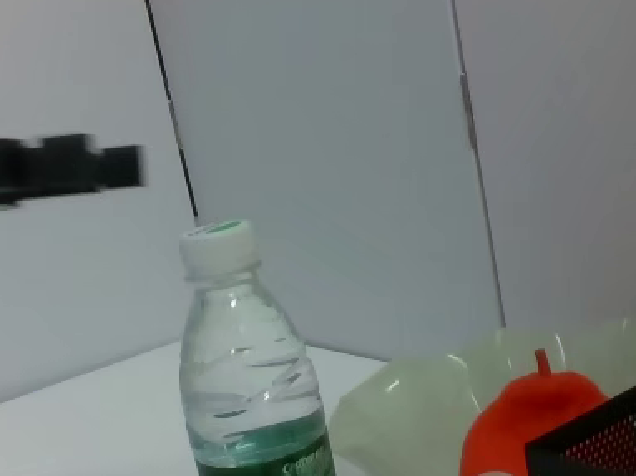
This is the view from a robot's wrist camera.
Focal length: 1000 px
Which of the point at (x=44, y=284) and the point at (x=316, y=156) is at the greater distance from the camera?
Answer: the point at (x=44, y=284)
Who's closer to the camera, the point at (x=462, y=257) or the point at (x=151, y=297)?
Answer: the point at (x=462, y=257)
How much distance lies between the point at (x=186, y=80) and the point at (x=44, y=284), point to point? Give it in millimetres.
Answer: approximately 225 mm
what is distance of the point at (x=311, y=193) to the camera
Give it in millimetres.
Answer: approximately 805 mm
Depth comparison between the point at (x=587, y=141) and the point at (x=186, y=80): which is farther?
Answer: the point at (x=186, y=80)
